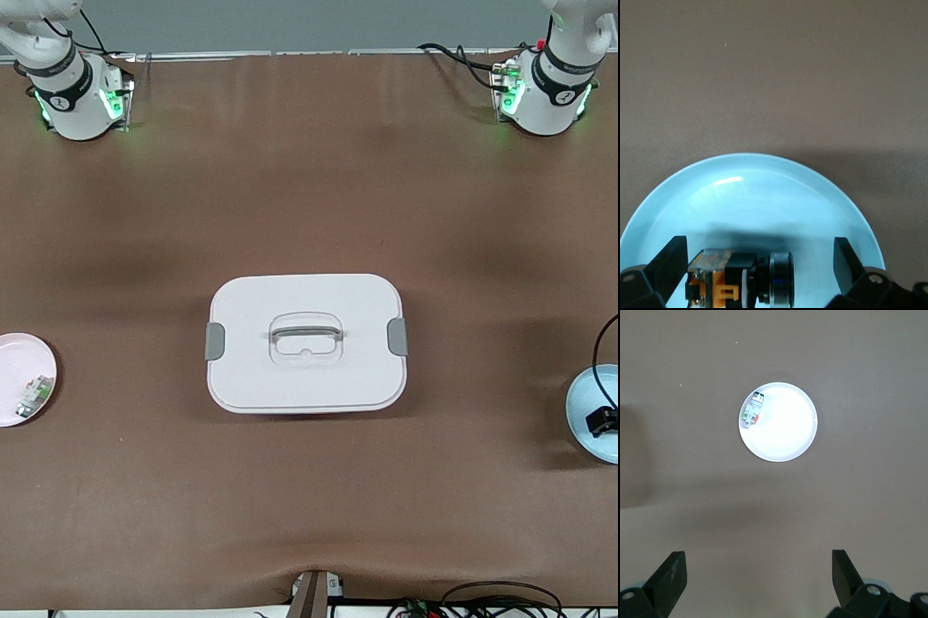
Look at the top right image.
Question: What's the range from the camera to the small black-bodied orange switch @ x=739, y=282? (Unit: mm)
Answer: ~148 millimeters.

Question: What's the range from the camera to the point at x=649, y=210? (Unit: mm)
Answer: ~173 millimeters.

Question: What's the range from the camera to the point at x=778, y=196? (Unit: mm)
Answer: ~176 millimeters.

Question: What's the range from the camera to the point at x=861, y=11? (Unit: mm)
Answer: ~188 millimeters.

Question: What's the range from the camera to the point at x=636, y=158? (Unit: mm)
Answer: ~190 millimeters.

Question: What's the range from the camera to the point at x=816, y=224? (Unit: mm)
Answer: ~173 millimeters.

